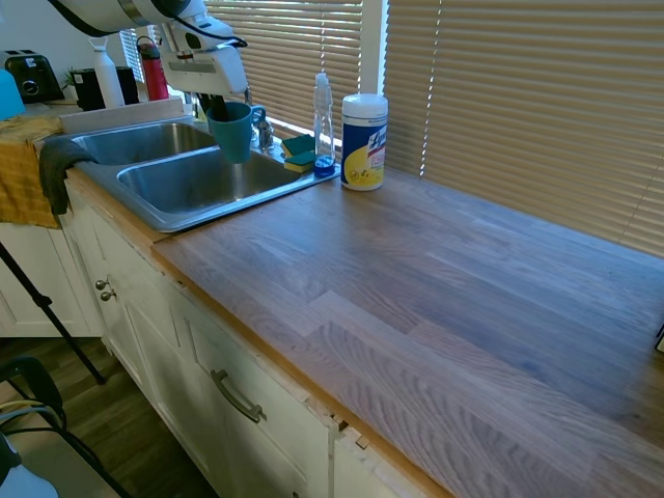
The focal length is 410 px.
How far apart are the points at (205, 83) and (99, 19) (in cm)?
18.2
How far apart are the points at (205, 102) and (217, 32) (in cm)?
14.6
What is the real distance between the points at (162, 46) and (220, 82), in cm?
17.2
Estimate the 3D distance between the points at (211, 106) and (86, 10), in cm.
23.8
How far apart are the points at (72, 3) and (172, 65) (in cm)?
20.9
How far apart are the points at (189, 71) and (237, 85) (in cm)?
11.3
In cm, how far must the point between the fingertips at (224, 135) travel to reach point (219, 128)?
2.5
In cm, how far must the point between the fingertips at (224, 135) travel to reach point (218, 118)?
4.5
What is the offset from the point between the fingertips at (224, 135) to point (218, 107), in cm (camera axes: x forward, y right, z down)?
-5.0, 0.1, -3.9
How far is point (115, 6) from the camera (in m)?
0.566
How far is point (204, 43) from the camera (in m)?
0.644
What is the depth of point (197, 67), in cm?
71.7
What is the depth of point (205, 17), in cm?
67.9
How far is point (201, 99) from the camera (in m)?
0.772
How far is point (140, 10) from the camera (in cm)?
57.1
